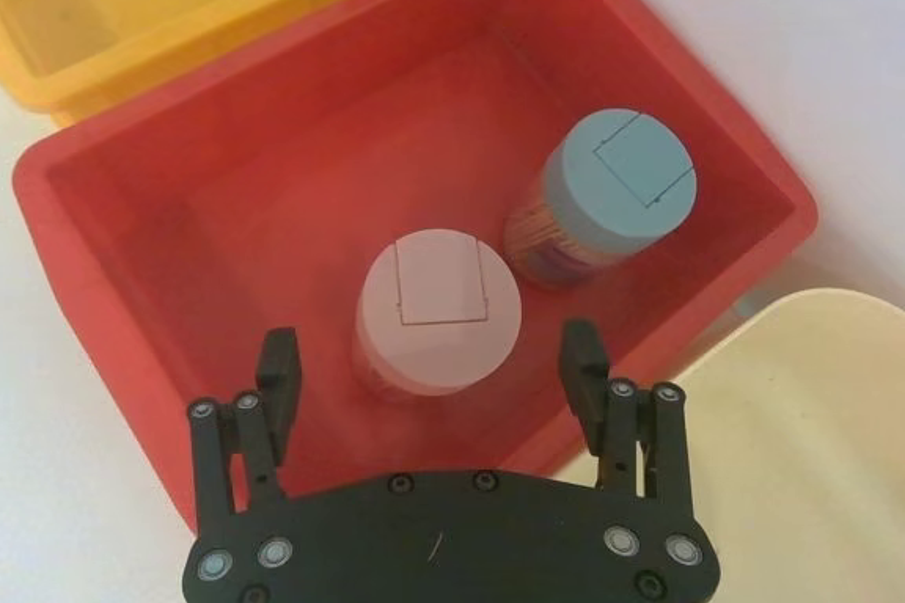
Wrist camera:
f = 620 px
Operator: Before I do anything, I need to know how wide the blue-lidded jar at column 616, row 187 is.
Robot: 45 mm
